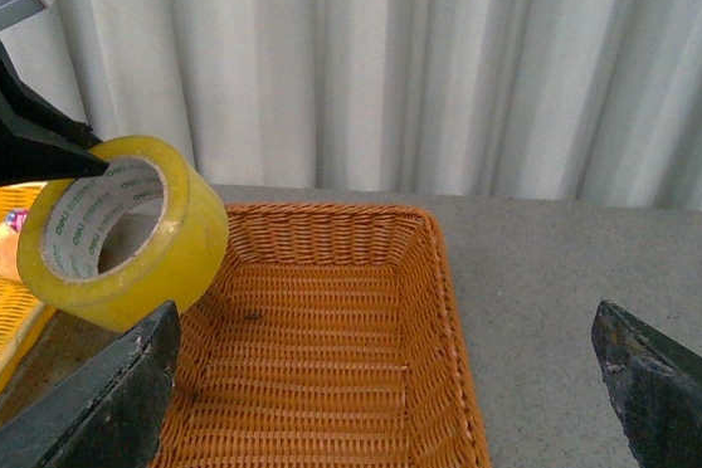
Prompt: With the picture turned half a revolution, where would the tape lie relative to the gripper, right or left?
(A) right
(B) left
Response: A

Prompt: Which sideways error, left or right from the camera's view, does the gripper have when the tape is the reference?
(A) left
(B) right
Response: B

